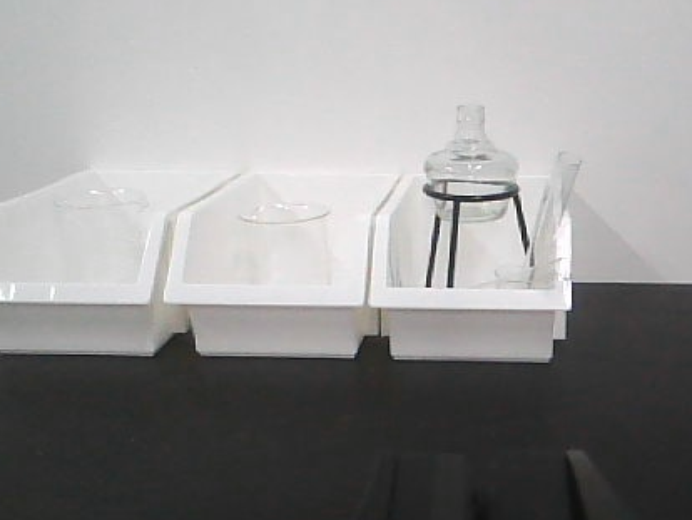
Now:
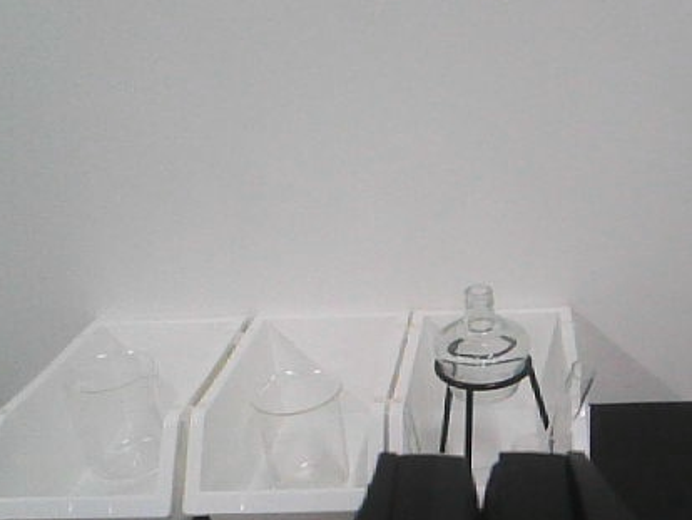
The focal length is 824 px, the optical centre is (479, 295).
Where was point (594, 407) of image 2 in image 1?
[577, 283]
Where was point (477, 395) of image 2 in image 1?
[463, 210]
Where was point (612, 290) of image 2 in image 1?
[601, 160]
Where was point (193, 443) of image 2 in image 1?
[178, 239]
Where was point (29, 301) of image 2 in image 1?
[23, 146]
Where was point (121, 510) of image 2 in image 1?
[101, 296]
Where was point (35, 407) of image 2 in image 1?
[23, 214]
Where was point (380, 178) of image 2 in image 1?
[379, 30]
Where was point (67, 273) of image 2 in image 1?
[64, 117]
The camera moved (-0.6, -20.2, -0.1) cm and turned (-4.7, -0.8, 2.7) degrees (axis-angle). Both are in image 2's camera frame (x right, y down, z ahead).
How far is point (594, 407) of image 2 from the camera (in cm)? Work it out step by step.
In image 1: (577, 283)
Lens distortion: small
With the camera's turn undone = (577, 283) rotated by (4.7, 0.8, -2.7) degrees = (587, 210)
Shift in y = 210 - 407 = -197 px
Pixels from centre = 210 - 295 = -85 px
Depth = (focal length * move down - pixels from centre * move ahead) / shift = (824 * (-20.2) - (-85) * (-0.1)) / (-197) = (-16644.8 - 8.5) / (-197) = -16653.3 / (-197) = 84.5 cm
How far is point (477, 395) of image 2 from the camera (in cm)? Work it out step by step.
In image 1: (463, 210)
Lens distortion: small
With the camera's turn undone = (463, 210) rotated by (4.7, 0.8, -2.7) degrees = (469, 142)
Shift in y = 142 - 395 = -253 px
Pixels from centre = 142 - 295 = -153 px
Depth = (focal length * move down - pixels from centre * move ahead) / shift = (824 * (-20.2) - (-153) * (-0.1)) / (-253) = (-16644.8 - 15.3) / (-253) = -16660.1 / (-253) = 65.9 cm
